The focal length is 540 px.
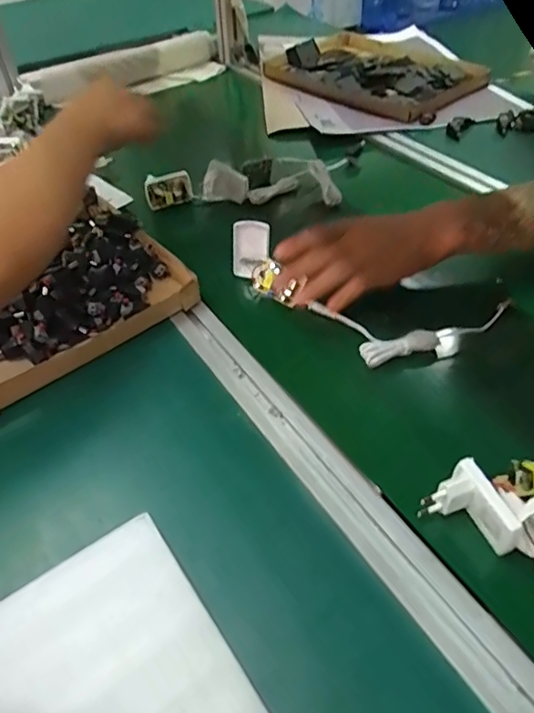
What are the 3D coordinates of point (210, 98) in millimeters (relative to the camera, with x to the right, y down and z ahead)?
(-124, -561, 1170)

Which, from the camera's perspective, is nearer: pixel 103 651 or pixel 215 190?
pixel 103 651

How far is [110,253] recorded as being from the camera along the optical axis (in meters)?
0.597

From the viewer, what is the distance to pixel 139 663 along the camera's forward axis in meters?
0.319

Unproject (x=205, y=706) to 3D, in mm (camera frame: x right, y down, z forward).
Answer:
(-35, 198, 305)

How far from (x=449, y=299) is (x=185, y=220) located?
1.167 ft

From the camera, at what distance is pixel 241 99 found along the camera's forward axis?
1217mm

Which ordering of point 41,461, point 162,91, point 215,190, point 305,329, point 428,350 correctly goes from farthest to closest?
point 162,91 > point 215,190 > point 305,329 > point 428,350 > point 41,461

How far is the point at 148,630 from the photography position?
0.329m

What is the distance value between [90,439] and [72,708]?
8.35 inches

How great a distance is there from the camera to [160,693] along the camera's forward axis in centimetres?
30.9

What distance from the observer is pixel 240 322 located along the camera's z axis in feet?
2.027

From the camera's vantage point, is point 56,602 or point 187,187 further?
point 187,187

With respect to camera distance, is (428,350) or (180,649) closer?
(180,649)

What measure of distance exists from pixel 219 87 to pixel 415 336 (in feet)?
2.953

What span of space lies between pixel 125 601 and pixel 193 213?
0.520m

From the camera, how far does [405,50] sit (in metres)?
1.073

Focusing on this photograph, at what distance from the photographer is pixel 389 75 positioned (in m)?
0.988

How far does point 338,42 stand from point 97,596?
117.8 centimetres

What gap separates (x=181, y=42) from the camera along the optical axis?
3.639 ft

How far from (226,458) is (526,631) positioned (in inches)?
15.80

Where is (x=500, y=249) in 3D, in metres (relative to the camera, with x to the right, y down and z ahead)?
(0.243, -0.111, 0.561)

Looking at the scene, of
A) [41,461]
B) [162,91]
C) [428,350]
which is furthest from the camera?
[162,91]
